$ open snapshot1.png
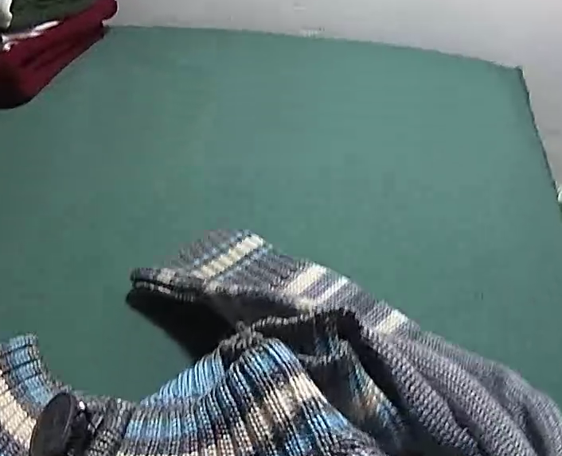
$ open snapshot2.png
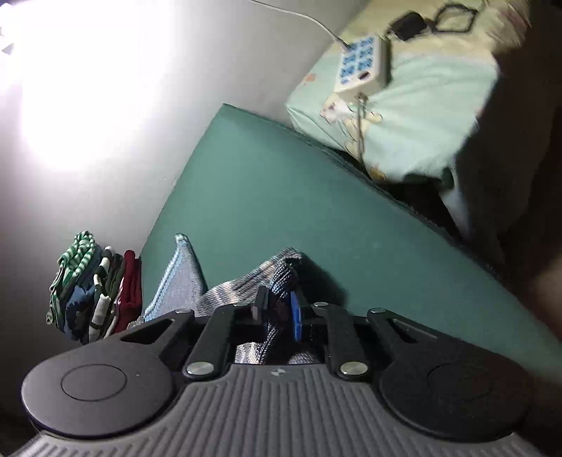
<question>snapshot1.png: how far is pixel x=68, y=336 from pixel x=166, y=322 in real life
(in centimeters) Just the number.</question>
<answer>5.0</answer>
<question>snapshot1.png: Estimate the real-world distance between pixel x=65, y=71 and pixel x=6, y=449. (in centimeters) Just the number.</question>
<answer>47.8</answer>
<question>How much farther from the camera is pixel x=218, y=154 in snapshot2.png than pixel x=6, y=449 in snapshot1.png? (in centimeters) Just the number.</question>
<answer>30.6</answer>
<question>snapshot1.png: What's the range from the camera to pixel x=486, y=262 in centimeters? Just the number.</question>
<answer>33.7</answer>
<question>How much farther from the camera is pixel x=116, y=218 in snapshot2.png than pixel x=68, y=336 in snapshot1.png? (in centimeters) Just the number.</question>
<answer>32.3</answer>
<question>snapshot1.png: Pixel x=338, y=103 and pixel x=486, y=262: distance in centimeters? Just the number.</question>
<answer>21.7</answer>
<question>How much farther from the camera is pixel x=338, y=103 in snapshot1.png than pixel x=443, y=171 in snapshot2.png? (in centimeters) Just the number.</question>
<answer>22.3</answer>
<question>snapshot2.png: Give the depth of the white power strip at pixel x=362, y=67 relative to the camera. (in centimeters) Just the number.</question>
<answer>39.1</answer>
